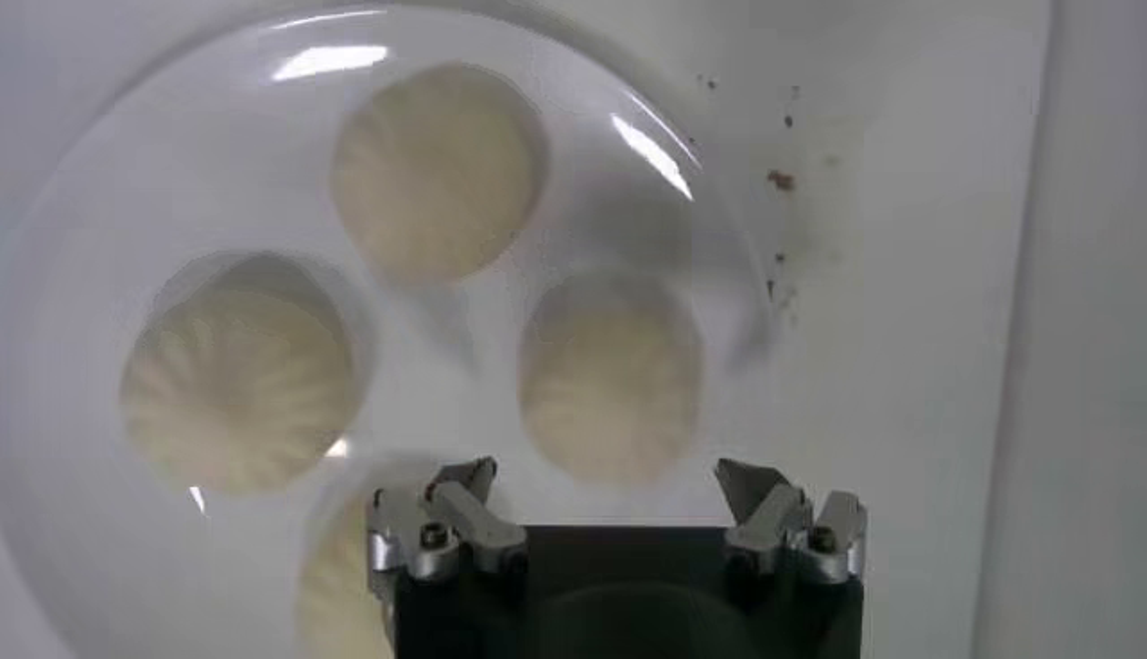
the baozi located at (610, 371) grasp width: 8.5 centimeters.
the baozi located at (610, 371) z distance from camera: 27.4 centimeters.
